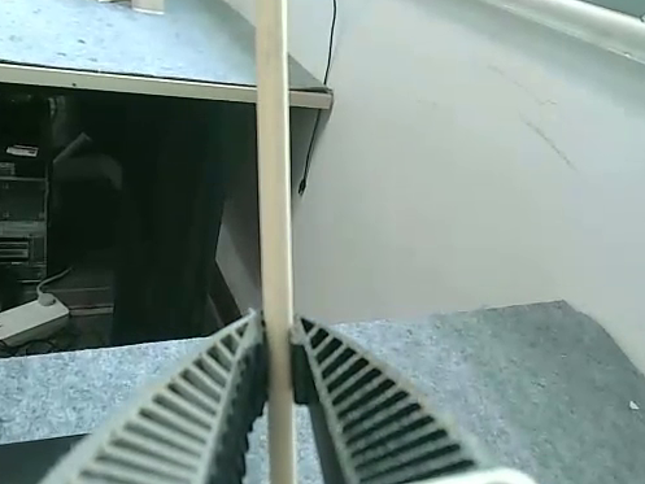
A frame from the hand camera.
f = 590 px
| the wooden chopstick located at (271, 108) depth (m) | 0.120 |
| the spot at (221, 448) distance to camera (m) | 0.093 |
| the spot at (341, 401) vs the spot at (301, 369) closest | spot at (341, 401) |
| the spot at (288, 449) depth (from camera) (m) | 0.130 |
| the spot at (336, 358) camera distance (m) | 0.108 |
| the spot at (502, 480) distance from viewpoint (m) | 0.078 |
